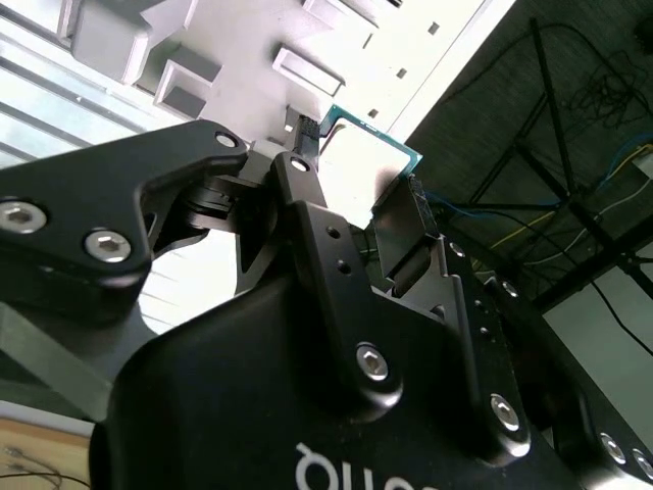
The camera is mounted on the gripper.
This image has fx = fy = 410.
1. Tell me if pixel (271,398) is nearer to the camera than 0.04 metres.
no
2. quick q: pixel (303,81) under 0.8 metres from the cam?
yes
3. What's the depth to pixel (170,182)? (Unit: m) Roughly is fine. Digits only.
0.09
4. What's the camera's distance to pixel (286,385)? (Unit: m) Roughly is fine. Digits only.
0.07
5. Let me know the depth of pixel (587,259). (Unit: m) Roughly is fine. Digits only.
1.54
6. Give the depth of pixel (407,65) relative to the camera. (Unit: m) Roughly is fine. Digits only.
0.33
7. pixel (607,265) further than 0.8 metres from cam
yes
